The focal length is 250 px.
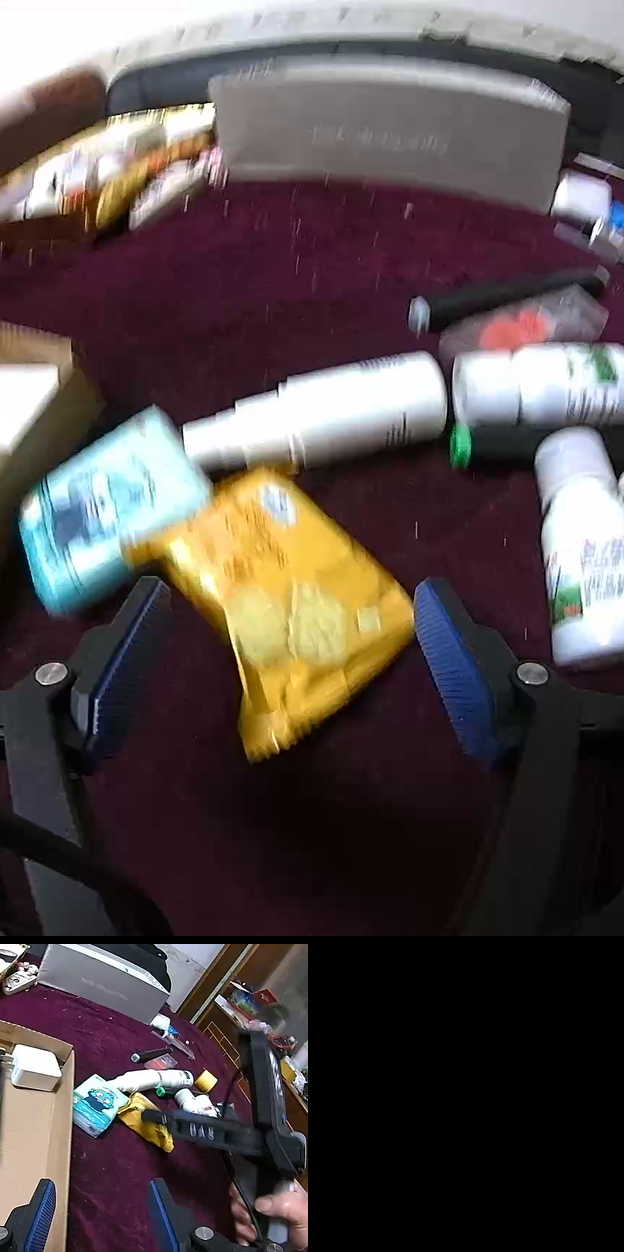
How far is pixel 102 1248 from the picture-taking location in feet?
0.564

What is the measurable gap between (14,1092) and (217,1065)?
0.587 meters

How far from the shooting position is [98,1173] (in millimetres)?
224

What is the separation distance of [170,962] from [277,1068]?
1819mm

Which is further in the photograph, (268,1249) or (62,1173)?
(62,1173)

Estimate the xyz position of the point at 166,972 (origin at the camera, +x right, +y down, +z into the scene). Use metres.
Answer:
(0.126, -0.862, 1.578)

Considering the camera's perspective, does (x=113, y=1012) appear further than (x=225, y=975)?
No

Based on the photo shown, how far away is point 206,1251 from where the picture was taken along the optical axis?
6.9 cm

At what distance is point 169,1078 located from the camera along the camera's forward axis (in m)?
0.401

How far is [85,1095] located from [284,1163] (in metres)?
0.204

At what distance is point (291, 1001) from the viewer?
127.0cm

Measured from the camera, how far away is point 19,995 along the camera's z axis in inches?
14.31

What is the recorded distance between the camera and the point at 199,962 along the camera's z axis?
178.8 centimetres

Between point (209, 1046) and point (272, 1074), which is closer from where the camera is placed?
point (272, 1074)

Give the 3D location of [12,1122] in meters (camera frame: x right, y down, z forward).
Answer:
(-0.126, 0.021, 0.198)

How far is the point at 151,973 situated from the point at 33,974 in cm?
127.6

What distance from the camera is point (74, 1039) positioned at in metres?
0.363

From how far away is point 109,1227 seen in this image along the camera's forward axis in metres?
0.190

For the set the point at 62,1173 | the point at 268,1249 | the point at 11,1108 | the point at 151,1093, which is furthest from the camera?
the point at 151,1093

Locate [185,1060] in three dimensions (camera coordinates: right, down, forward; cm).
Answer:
(7.6, -8.9, 58.3)

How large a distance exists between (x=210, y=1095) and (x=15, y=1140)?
42.3 cm

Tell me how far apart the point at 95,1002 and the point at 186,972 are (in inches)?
62.83

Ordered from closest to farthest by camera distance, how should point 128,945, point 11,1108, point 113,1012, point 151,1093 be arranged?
point 11,1108 → point 151,1093 → point 113,1012 → point 128,945
